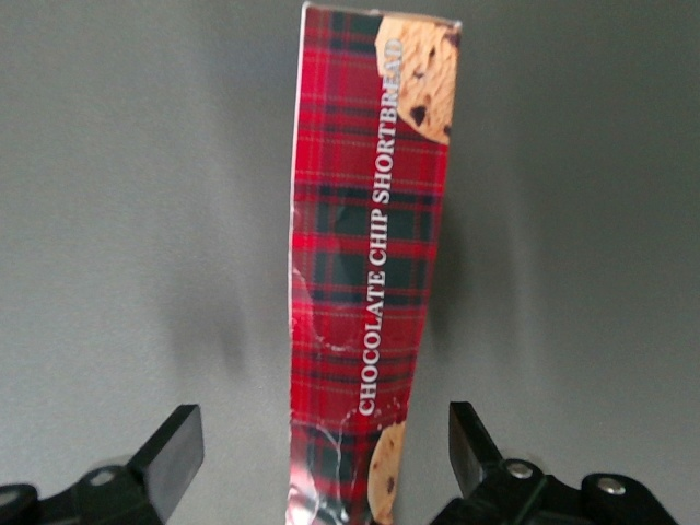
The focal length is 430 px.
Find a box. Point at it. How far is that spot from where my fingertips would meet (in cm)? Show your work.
Where the fingertips would meet: pixel (321, 404), depth ≈ 16.3 cm
Box: pixel (366, 275), depth ≈ 10.5 cm
Ahead = object depth - fingertip depth = 10.5 - 16.3 = -5.8 cm
Right of the fingertips ≈ 1.5 cm
Down from the fingertips ≈ -5.1 cm
Straight-line distance = √(ahead² + right² + down²) = √((-5.8)² + 1.5² + (-5.1)²) = 7.9 cm
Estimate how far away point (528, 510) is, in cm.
9.0
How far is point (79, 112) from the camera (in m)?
0.17
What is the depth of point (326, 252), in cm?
10.4
